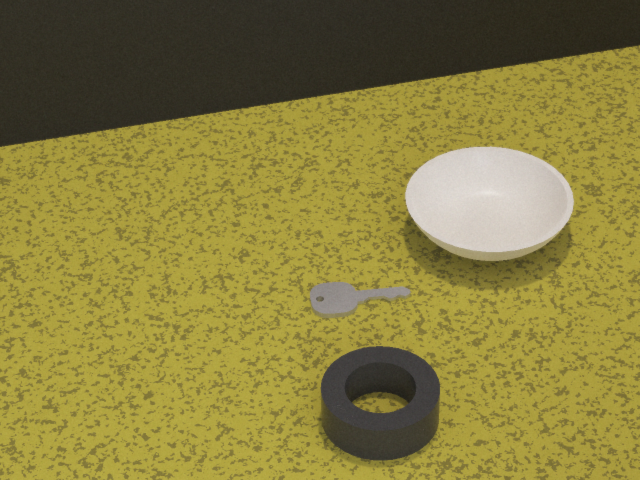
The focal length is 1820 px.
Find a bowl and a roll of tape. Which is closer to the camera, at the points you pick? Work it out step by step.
Bowl: at (489, 202), depth ≈ 93.6 cm
Roll of tape: at (380, 427), depth ≈ 79.5 cm
Compare the depths: 79.5 < 93.6
Closer to the camera: roll of tape
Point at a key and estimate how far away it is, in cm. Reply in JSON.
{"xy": [348, 298], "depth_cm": 88.3}
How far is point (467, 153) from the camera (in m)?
0.94
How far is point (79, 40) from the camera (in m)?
0.95
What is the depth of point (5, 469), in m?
0.81
